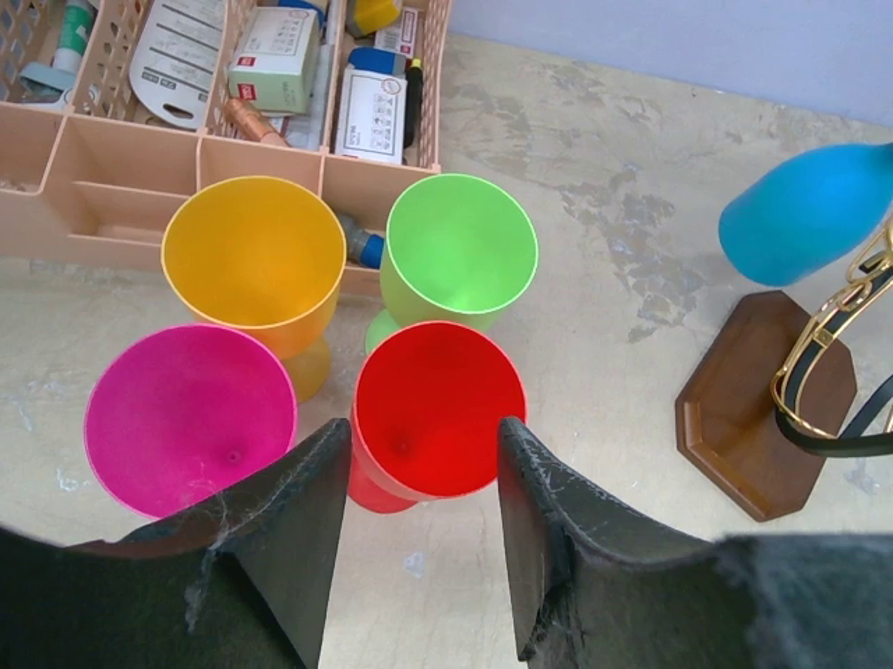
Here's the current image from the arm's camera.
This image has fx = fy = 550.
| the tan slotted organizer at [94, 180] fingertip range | 0.36 m |
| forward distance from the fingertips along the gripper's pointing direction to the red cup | 0.11 m |
